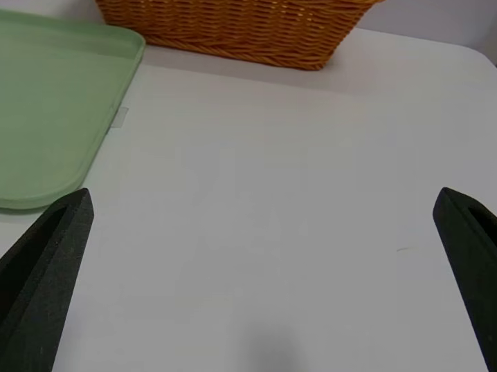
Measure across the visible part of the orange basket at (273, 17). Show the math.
Physical span ≈ 24.0 cm
Opposite edges: (105, 20), (358, 20)
Span in pixels = 358 − 105 = 253 px
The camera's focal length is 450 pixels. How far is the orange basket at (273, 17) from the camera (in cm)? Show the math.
Depth = focal length × physical span / span in pixels = 450 × 24.0 / 253 = 42.7 cm
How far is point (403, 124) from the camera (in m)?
0.396
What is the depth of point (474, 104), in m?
0.448
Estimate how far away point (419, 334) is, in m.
0.231
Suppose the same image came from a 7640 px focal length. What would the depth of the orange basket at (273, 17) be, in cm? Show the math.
Depth = focal length × physical span / span in pixels = 7640 × 24.0 / 253 = 724.7 cm
